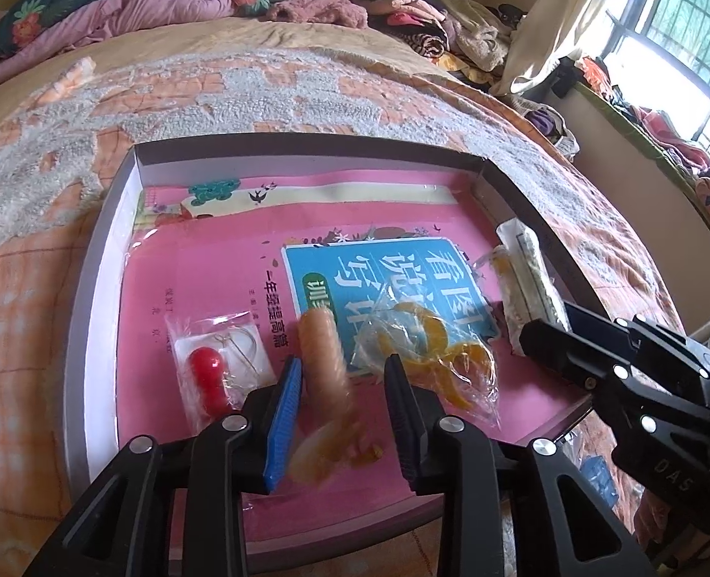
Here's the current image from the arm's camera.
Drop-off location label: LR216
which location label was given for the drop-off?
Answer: The drop-off label is LR216.
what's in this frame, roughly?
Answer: A shallow box on a bed holds a pink book with Chinese text and several small items, some in clear plastic, with black gripper jaws in front and piled clothes behind.
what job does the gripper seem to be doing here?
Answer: It looks like it's picking up or placing small items in the box.
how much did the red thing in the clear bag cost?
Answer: Can't tell from a photo.
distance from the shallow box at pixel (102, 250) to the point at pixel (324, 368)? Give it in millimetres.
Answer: 120 millimeters
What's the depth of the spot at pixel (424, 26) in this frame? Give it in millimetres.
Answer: 1065 millimeters
